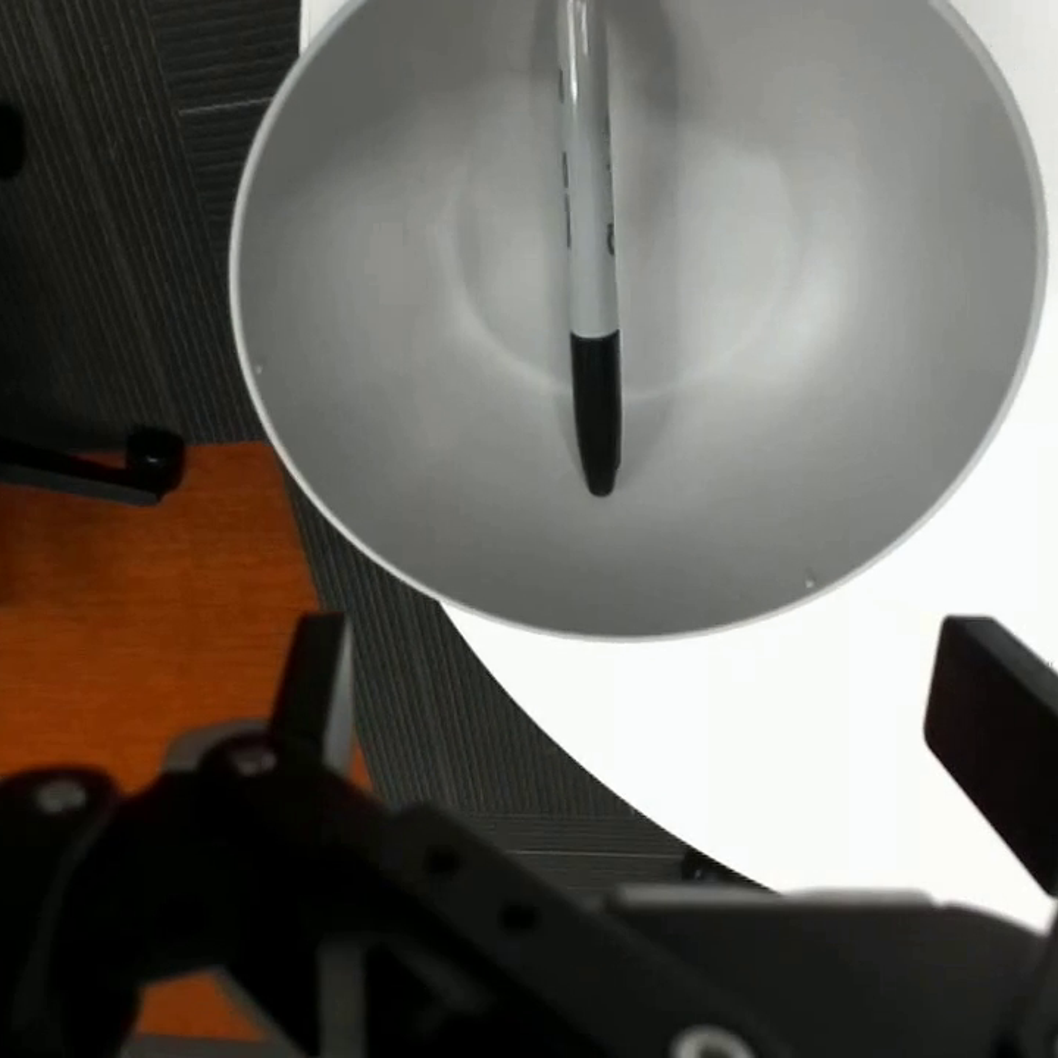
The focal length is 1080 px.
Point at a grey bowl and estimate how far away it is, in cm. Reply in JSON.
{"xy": [807, 485], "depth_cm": 28.6}
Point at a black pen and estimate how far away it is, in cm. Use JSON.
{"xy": [591, 250], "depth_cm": 28.2}
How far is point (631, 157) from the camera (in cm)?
28.7
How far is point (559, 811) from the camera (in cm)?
140.5
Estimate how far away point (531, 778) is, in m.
1.380
